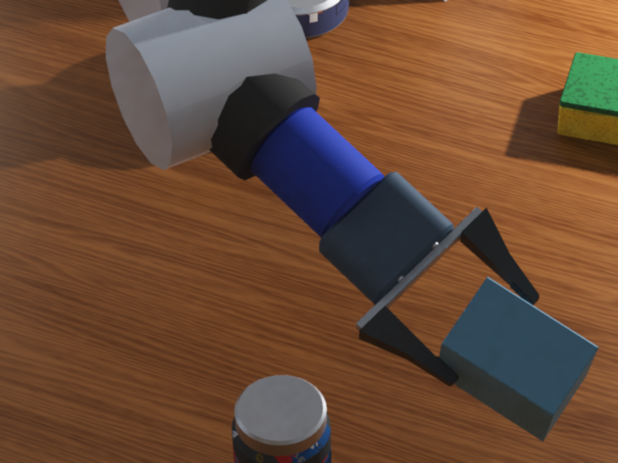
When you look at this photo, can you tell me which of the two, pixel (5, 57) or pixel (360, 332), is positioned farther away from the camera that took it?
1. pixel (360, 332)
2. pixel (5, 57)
2. pixel (5, 57)
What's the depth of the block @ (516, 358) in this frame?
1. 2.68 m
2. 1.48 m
2. 1.48 m
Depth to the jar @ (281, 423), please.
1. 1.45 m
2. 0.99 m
1. 1.45 m
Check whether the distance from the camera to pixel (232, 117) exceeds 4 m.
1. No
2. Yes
1. No
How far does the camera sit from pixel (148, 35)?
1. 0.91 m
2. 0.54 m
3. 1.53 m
3. 1.53 m
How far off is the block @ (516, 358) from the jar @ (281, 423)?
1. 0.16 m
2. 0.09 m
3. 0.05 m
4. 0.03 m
1. 0.16 m
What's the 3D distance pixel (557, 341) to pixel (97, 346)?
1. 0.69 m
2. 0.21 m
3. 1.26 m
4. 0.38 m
4. 0.38 m
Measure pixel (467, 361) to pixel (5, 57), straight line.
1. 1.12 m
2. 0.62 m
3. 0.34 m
2. 0.62 m
